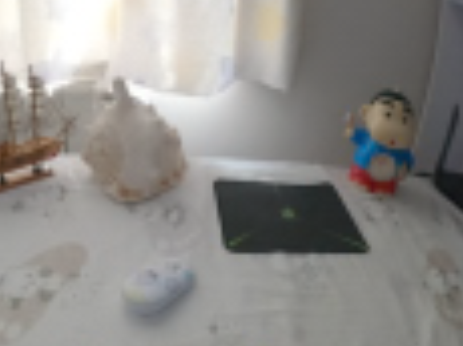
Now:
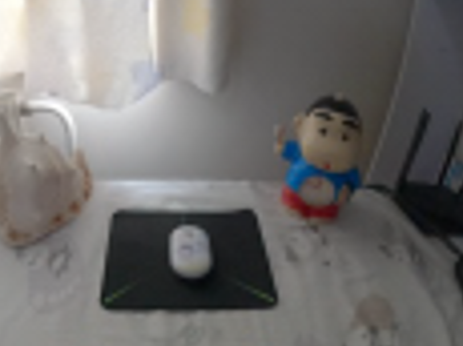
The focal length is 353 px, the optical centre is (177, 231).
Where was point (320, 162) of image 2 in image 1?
[386, 140]
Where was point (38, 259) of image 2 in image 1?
[153, 213]
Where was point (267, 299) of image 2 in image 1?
[361, 247]
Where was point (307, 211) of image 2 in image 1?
[373, 186]
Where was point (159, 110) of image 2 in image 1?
[230, 107]
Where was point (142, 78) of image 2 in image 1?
[227, 72]
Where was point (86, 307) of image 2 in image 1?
[212, 250]
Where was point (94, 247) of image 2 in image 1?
[204, 205]
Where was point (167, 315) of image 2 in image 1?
[286, 256]
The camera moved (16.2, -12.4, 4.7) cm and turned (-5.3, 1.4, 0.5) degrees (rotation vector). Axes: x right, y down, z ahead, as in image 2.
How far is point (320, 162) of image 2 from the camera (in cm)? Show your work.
In image 1: (386, 140)
Lens distortion: too large to triangulate
Depth by eye: about 53.2 cm
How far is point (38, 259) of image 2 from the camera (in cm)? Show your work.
In image 1: (153, 213)
Lens distortion: too large to triangulate
Depth by eye: about 51.9 cm
